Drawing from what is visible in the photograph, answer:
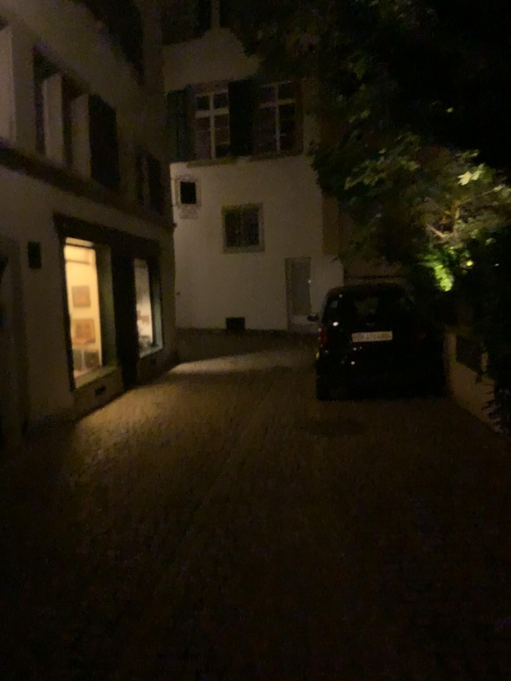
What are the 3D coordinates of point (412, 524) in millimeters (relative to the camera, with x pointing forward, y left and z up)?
(3578, -987, -1193)

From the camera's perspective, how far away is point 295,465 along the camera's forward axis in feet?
15.9

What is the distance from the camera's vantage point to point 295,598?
9.24ft

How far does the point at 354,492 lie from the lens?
13.6ft

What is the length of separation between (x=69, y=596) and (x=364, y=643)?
1.48 m

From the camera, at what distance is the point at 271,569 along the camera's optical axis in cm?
312

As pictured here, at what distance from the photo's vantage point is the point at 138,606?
283 centimetres

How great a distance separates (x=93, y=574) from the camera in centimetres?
313

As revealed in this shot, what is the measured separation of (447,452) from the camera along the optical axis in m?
4.94

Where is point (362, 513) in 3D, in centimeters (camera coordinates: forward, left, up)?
(378, -71, -119)

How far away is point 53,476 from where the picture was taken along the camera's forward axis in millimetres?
4652

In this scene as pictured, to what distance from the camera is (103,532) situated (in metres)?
3.67

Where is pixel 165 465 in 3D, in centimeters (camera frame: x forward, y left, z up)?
(493, 77, -114)

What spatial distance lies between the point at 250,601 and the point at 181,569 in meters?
0.54
